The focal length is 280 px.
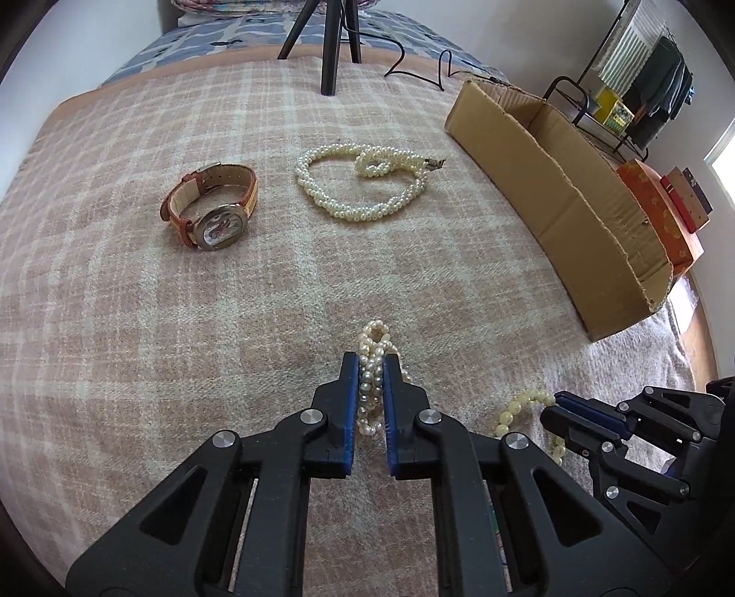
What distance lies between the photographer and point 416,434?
0.074 m

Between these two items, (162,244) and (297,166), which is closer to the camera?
(162,244)

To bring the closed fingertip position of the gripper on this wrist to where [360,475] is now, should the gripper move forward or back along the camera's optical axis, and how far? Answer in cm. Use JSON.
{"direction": "back", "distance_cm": 2.0}

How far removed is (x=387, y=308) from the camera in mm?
150

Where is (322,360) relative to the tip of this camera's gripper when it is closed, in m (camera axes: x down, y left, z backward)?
(-0.001, 0.022, -0.001)

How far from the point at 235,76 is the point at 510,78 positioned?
2.027 meters

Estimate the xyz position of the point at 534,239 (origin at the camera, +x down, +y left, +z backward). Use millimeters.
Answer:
(-41, -137, -203)

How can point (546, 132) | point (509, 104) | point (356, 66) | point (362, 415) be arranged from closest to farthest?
point (362, 415)
point (509, 104)
point (546, 132)
point (356, 66)

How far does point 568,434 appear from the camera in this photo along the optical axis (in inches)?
4.43

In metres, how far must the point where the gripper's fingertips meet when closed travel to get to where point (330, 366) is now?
0.018

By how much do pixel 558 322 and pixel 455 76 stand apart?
0.447 m

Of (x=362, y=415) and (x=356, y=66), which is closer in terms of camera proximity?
(x=362, y=415)

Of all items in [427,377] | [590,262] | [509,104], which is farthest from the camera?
[509,104]

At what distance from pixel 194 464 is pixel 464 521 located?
67mm

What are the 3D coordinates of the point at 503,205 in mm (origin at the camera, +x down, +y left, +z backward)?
(-70, -113, -212)

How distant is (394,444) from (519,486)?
0.121 ft

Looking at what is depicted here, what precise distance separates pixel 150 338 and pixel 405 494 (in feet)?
0.492

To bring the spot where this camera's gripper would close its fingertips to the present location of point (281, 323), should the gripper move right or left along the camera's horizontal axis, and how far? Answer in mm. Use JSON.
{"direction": "left", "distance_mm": 43}

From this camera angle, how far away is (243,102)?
0.711 ft

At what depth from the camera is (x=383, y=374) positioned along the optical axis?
0.111 meters

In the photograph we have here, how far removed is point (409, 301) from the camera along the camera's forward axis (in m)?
0.155

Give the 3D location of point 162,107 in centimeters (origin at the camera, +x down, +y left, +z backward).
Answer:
(-19.9, 22.5, -19.8)

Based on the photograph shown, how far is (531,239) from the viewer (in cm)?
20.3

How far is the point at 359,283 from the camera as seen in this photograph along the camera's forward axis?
6.03 inches

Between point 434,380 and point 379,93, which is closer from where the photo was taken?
point 434,380

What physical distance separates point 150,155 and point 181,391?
0.194m

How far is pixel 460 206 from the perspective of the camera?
20.1cm
